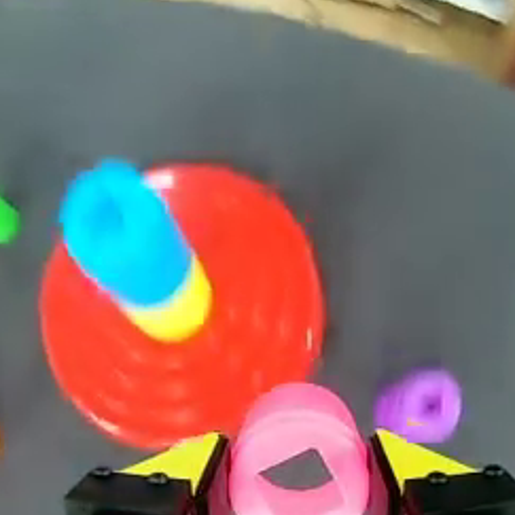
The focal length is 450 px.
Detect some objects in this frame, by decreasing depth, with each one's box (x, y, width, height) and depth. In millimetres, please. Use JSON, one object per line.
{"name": "red plate", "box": [40, 165, 284, 284], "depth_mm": 234}
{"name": "purple ring", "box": [375, 369, 87, 76], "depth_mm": 203}

